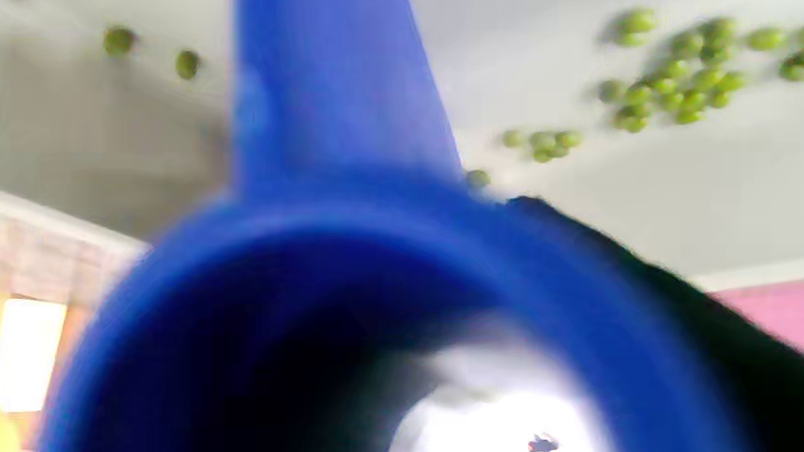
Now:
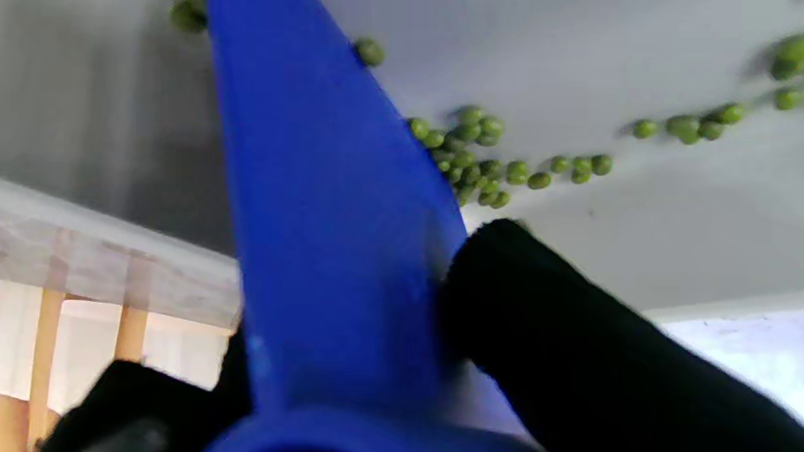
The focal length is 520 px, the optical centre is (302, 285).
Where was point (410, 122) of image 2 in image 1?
hidden
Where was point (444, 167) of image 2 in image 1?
hidden
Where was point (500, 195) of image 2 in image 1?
hidden
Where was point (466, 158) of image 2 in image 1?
hidden
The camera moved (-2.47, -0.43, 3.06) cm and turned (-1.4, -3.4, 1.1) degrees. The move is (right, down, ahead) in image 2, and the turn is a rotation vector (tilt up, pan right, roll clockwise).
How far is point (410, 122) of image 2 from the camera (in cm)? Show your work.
In image 1: hidden, so can't triangulate
Depth by eye ≈ 12.5 cm
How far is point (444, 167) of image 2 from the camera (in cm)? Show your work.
In image 1: hidden, so can't triangulate
Depth by eye ≈ 14.0 cm
